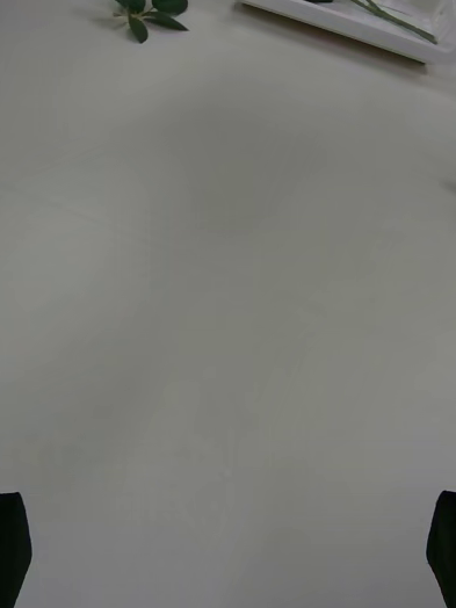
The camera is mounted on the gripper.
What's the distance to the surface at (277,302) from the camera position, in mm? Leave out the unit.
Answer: 366
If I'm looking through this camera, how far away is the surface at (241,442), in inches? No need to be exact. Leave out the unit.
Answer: 12
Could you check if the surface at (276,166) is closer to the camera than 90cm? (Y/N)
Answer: Y
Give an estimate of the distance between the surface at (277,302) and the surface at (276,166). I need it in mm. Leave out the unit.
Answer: 169
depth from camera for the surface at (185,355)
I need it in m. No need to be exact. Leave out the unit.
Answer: 0.32
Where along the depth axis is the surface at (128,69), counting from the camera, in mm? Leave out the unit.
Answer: 505
